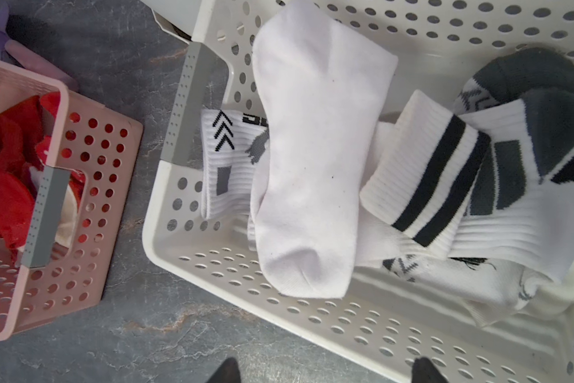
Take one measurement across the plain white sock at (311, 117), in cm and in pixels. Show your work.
Physical span ≈ 15.9 cm
Edges: (276, 286), (332, 20)
Span in the image = √((332 − 276)² + (286 − 20)²) = 272 px
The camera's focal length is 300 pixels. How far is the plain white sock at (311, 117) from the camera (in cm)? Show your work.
Distance = focal length × physical span / span in the image = 300 × 15.9 / 272 = 17.5 cm
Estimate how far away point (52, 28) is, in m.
0.372
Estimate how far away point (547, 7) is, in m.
0.162
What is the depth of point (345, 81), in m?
0.185
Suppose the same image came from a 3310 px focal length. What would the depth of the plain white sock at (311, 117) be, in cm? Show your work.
Distance = focal length × physical span / span in the image = 3310 × 15.9 / 272 = 193.5 cm
